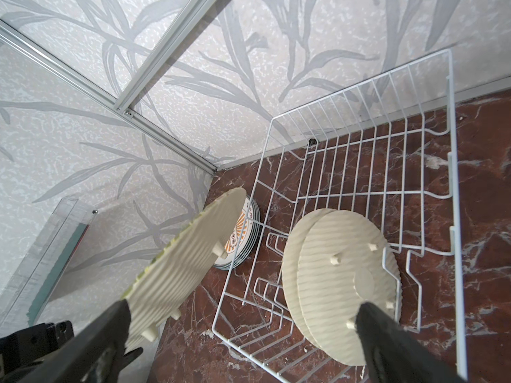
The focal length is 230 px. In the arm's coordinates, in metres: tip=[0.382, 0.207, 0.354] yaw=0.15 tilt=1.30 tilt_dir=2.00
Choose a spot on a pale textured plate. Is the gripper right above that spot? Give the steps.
Pale textured plate: pixel (344, 277)
Going straight down, the gripper lands at: (443, 369)
Offset right in the image ≈ -0.041 m
Offset up in the image ≈ 0.080 m
Image right, in the arm's axes = (cos(yaw), sin(yaw)) = (cos(0.15), sin(0.15)) = (0.989, 0.149)
Image up, in the arm's axes = (-sin(yaw), cos(yaw)) = (-0.149, 0.989)
Move = offset right × image right + offset up × image up = -0.041 × (0.989, 0.149) + 0.080 × (-0.149, 0.989) = (-0.052, 0.073) m
New position = tip + move = (0.382, 0.207) + (-0.052, 0.073) = (0.330, 0.280) m
Distance to move = √((-0.052)² + 0.073²) = 0.090 m
Lined up (within 0.02 m)? 0.090 ≥ 0.02, so no
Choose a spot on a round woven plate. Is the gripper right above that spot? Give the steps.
Round woven plate: pixel (301, 229)
Going straight down, the gripper lands at: (443, 369)
Offset right in the image ≈ -0.065 m
Offset up in the image ≈ 0.137 m
Image right, in the arm's axes = (cos(yaw), sin(yaw)) = (cos(0.15), sin(0.15)) = (0.989, 0.149)
Image up, in the arm's axes = (-sin(yaw), cos(yaw)) = (-0.149, 0.989)
Move = offset right × image right + offset up × image up = -0.065 × (0.989, 0.149) + 0.137 × (-0.149, 0.989) = (-0.085, 0.126) m
New position = tip + move = (0.382, 0.207) + (-0.085, 0.126) = (0.297, 0.333) m
Distance to move = √((-0.085)² + 0.126²) = 0.152 m
Lined up (within 0.02 m)? 0.152 ≥ 0.02, so no
